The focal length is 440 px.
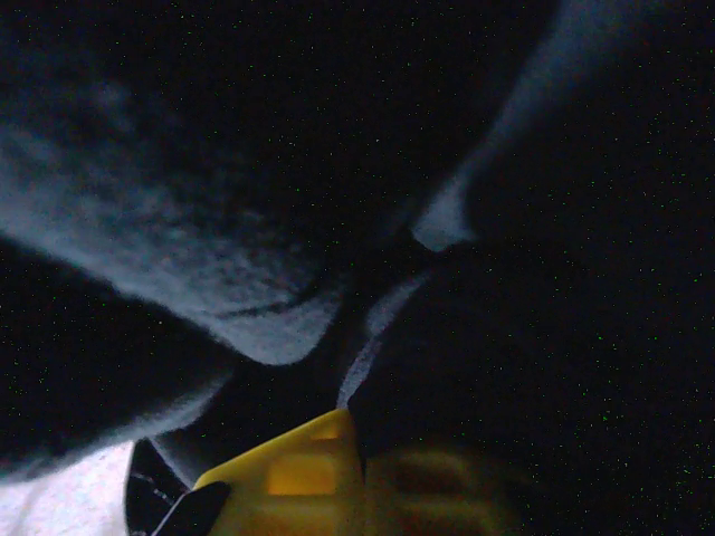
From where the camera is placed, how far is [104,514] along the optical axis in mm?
318

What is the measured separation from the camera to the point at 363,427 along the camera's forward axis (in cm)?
8.1

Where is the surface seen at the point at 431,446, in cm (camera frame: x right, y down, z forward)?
(1.2, 2.9, 7.4)

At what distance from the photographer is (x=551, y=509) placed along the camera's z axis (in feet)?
0.18

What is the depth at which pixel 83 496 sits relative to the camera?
1.103ft

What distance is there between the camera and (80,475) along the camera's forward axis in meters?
0.35

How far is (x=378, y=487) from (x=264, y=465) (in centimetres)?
1.9

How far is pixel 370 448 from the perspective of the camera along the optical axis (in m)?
0.07

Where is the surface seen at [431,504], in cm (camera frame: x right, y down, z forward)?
(1.0, 3.1, 5.8)

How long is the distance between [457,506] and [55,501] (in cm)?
42.0

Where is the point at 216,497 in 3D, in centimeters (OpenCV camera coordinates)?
(-2.0, 3.1, 6.0)

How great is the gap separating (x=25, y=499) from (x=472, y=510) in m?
0.46

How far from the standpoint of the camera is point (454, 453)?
0.233 feet

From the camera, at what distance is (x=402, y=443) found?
0.245ft

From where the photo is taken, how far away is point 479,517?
0.189 ft
